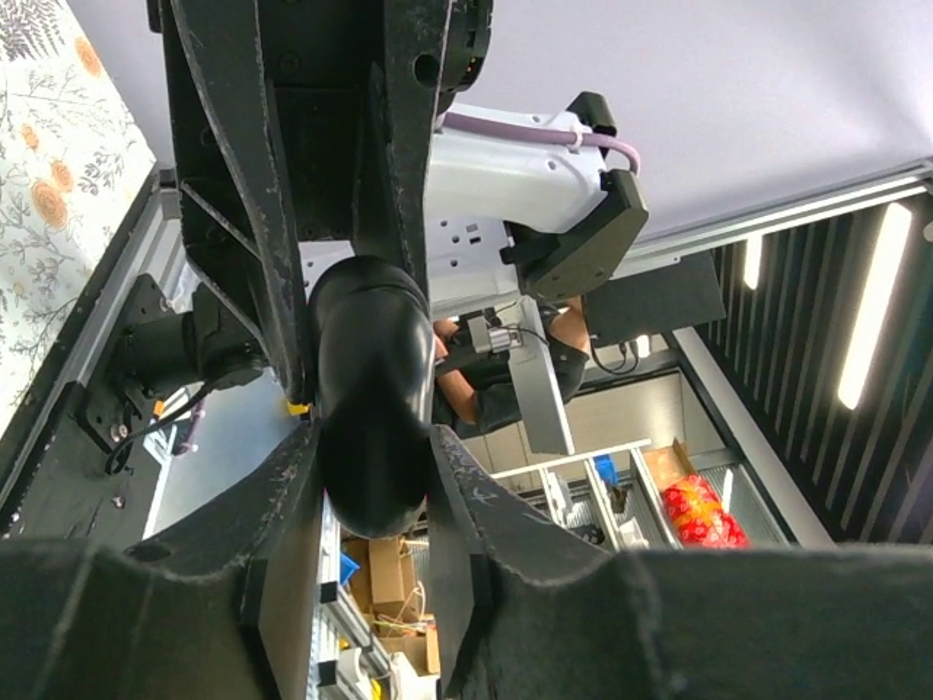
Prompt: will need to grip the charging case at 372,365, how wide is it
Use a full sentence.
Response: A grasp on the charging case at 372,365 requires a jaw opening of about 2.3 centimetres.

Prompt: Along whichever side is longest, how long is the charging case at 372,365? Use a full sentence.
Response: Physically, the charging case at 372,365 is about 6.0 centimetres in length.

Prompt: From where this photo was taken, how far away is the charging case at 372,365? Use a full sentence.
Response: The charging case at 372,365 is at a depth of 11.8 centimetres.

